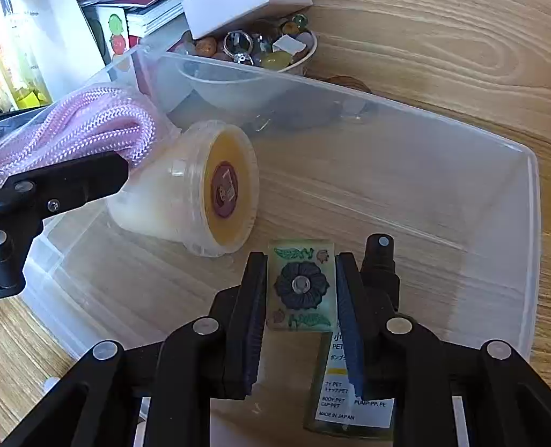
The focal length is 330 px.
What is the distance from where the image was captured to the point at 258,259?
4.46 inches

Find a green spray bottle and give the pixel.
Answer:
(346, 388)

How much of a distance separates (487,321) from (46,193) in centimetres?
21.3

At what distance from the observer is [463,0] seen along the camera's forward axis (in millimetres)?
169

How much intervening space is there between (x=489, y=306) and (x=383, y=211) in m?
0.087

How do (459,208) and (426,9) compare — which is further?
(426,9)

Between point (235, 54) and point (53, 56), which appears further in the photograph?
point (53, 56)

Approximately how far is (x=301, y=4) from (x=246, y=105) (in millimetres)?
100

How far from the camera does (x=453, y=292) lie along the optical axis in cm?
16.2

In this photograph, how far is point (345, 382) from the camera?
10.8 cm

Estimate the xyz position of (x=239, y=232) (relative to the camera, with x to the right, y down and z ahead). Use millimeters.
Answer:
(-19, 5, 174)

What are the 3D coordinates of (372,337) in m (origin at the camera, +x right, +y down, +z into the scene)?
(0.023, 0.029, 0.076)

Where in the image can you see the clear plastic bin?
[525, 201]

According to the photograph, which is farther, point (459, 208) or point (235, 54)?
point (235, 54)

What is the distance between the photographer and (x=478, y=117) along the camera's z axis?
238 mm

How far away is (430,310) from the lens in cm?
15.9

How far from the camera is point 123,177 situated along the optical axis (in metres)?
0.124

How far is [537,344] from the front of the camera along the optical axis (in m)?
0.135

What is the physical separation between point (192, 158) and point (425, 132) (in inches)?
4.28

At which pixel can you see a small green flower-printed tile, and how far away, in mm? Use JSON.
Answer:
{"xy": [301, 286], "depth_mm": 116}

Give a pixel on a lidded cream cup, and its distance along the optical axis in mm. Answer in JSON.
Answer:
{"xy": [195, 195], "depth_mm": 138}
